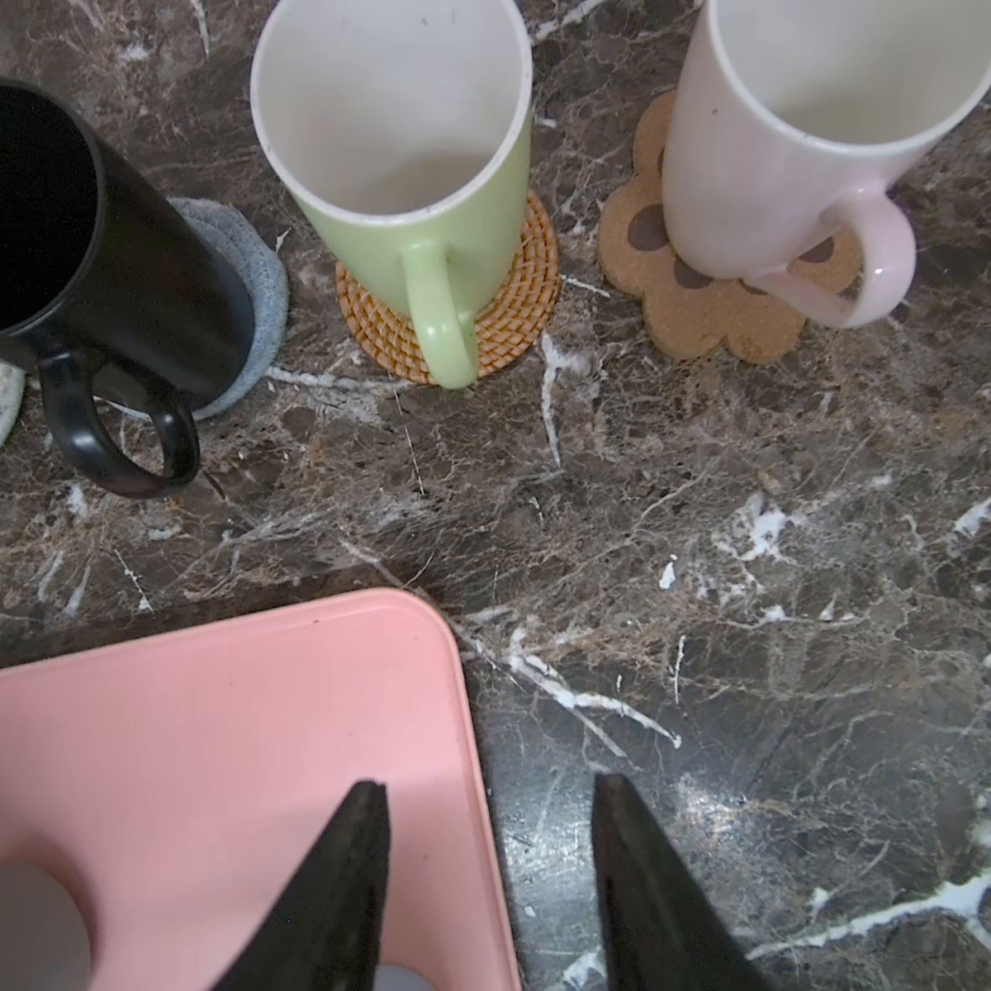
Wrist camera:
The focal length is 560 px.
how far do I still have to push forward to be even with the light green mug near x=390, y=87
Around 176mm to go.
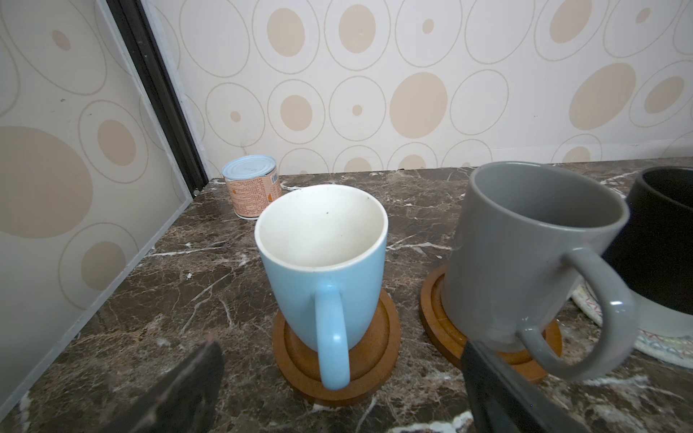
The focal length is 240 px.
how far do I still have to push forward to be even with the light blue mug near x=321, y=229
Around 111mm to go.
